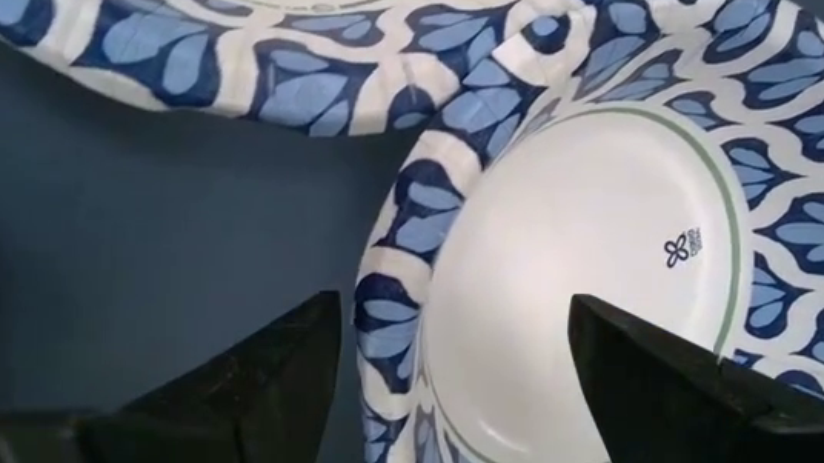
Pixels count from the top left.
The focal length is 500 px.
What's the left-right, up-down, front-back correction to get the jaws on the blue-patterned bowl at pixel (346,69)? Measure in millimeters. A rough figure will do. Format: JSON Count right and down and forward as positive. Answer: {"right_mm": -23, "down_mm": -51, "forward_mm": 3}
